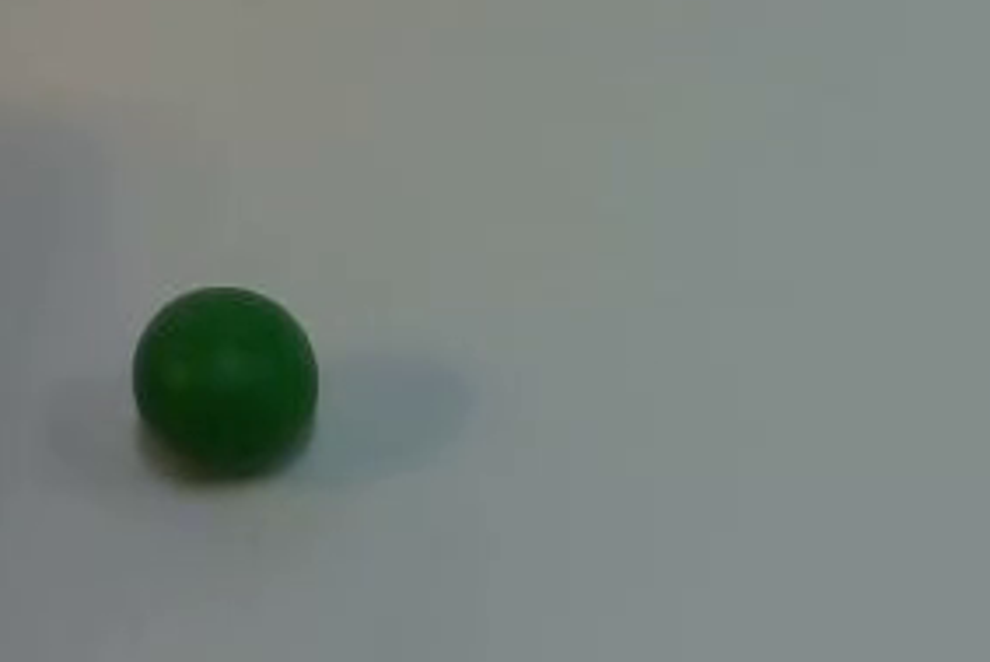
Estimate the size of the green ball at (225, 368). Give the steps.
True span ≈ 4.4 cm
Edges: (225, 288), (225, 474)
Apparent span = 474 - 288 = 186 px
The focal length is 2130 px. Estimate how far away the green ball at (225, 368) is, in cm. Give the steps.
Depth = focal length * true span / apparent span = 2130 * 4.4 / 186 = 50.4 cm
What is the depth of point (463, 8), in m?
0.649
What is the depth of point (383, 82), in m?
0.625
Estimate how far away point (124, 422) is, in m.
0.535
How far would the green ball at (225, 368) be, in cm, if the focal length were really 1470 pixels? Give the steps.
Depth = focal length * true span / apparent span = 1470 * 4.4 / 186 = 34.8 cm
